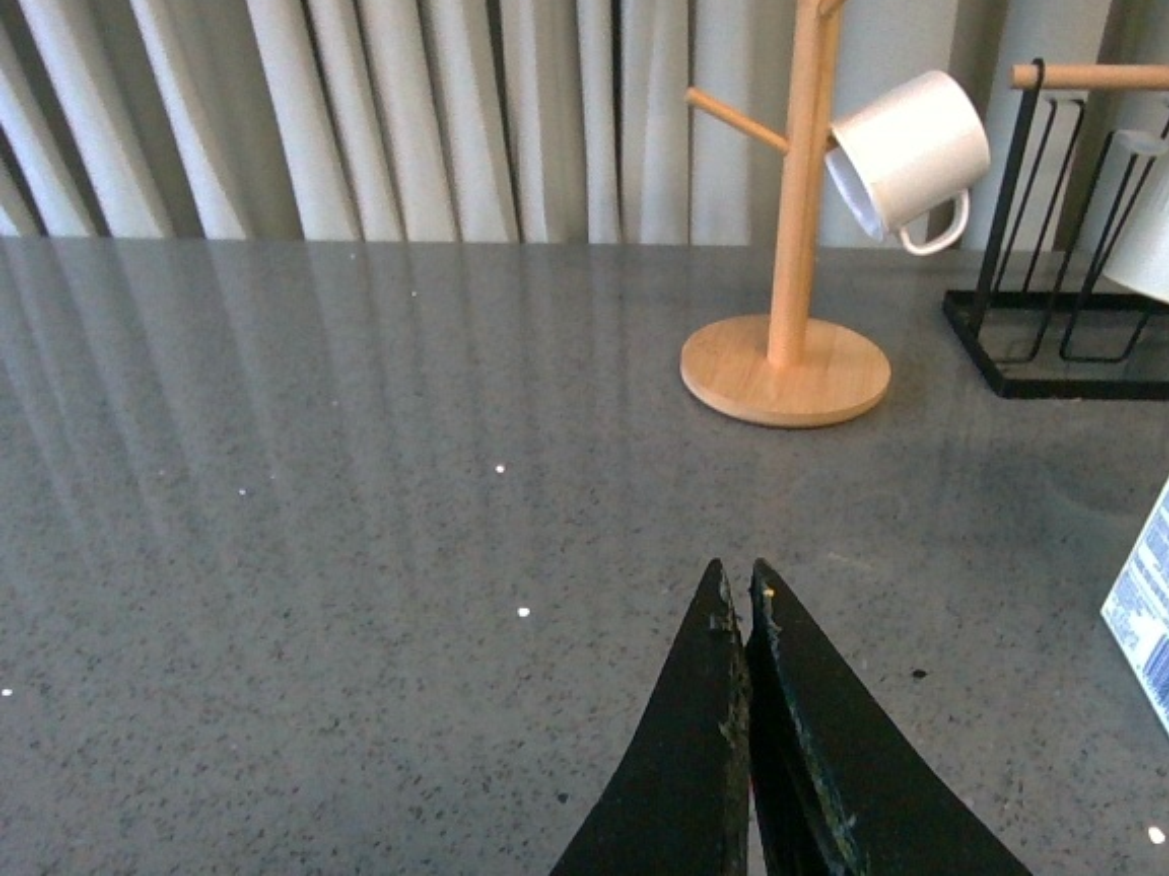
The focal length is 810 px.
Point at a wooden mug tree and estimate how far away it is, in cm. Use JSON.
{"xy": [798, 207], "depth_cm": 43.4}
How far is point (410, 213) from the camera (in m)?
0.688
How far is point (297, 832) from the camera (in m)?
0.248
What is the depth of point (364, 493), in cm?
39.8
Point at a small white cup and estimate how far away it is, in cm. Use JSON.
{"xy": [910, 153], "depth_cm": 40.5}
